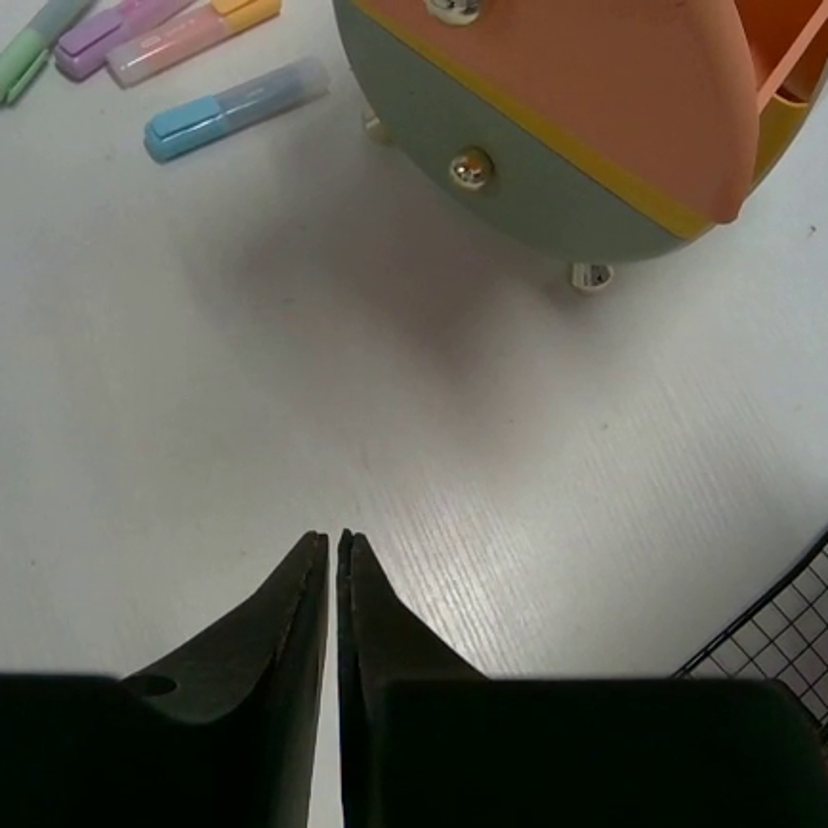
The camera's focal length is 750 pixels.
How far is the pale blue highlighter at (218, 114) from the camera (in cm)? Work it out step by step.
True size ≈ 12.1 cm
Edge pixels: (146, 144), (324, 71)
Apparent size = √((324 − 146)² + (144 − 71)²) = 192 px
Depth = focal length × true size / apparent size = 750 × 12.1 / 192 = 47.3 cm
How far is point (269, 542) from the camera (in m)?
0.376
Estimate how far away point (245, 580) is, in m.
0.370
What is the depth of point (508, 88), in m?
0.251
